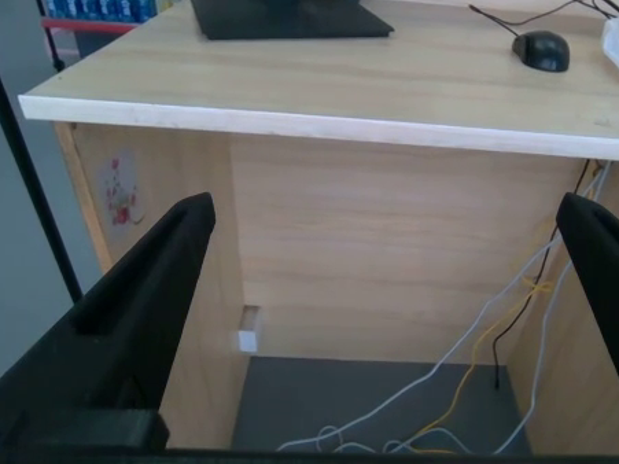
1. camera fixed. does the mouse move left or right to get centred horizontally?
Left
2. In terms of width, is the mouse larger than 80 millimeters? (Y/N)
N
